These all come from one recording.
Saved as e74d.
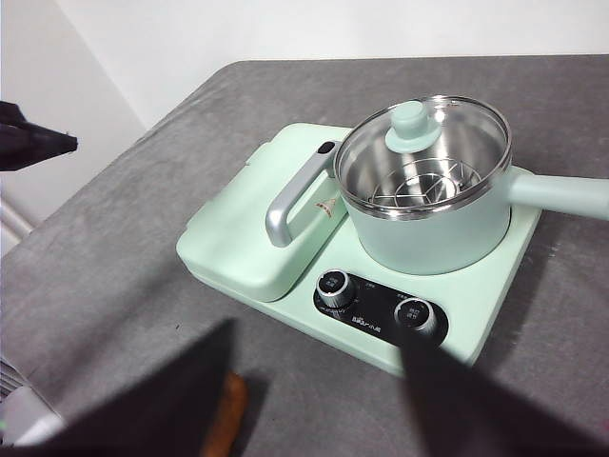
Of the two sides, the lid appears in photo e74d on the right.
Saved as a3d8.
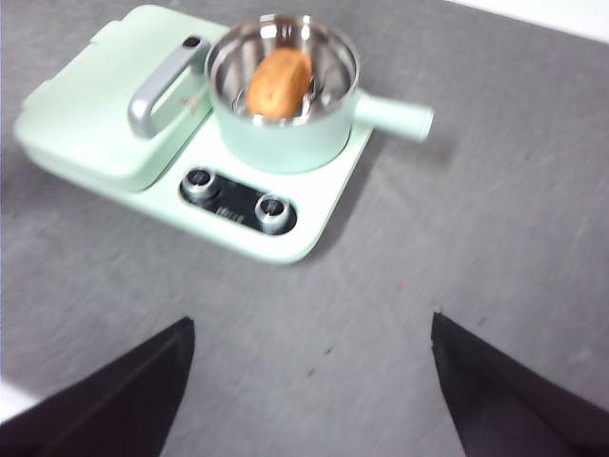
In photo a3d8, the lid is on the left.
